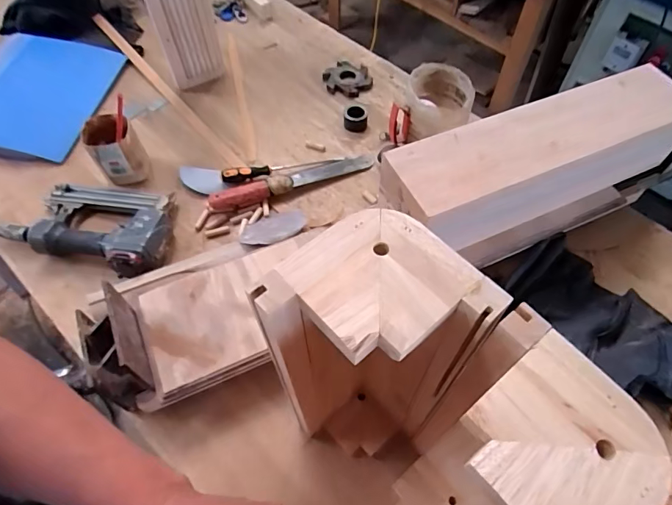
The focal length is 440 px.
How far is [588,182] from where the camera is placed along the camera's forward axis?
0.674m

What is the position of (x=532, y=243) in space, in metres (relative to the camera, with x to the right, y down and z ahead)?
(0.309, -0.013, 0.673)

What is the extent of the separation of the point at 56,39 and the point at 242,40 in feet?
1.209

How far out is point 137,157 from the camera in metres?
0.777

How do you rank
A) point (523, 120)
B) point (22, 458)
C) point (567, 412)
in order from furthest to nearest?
1. point (523, 120)
2. point (22, 458)
3. point (567, 412)

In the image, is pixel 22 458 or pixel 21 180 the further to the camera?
pixel 21 180

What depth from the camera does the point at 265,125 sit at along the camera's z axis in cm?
91.3

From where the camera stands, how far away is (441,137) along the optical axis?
620 mm

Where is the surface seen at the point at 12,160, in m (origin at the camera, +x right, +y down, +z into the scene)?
(-0.566, -0.159, 0.826)

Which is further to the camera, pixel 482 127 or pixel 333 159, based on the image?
pixel 333 159

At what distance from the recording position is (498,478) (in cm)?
21.2

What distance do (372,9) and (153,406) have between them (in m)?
2.309

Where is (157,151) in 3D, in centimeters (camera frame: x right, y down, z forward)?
(-32.4, -18.2, 84.3)

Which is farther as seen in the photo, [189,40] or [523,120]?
[189,40]

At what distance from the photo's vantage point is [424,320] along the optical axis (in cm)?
26.1

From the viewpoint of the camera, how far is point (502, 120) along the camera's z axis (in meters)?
0.631

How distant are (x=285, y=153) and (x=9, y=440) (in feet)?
2.132

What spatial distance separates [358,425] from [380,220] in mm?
352

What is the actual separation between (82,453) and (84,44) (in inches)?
36.28

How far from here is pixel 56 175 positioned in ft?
2.636

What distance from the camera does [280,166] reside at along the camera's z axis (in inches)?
32.57

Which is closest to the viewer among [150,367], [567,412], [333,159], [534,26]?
[567,412]

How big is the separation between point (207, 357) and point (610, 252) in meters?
0.657
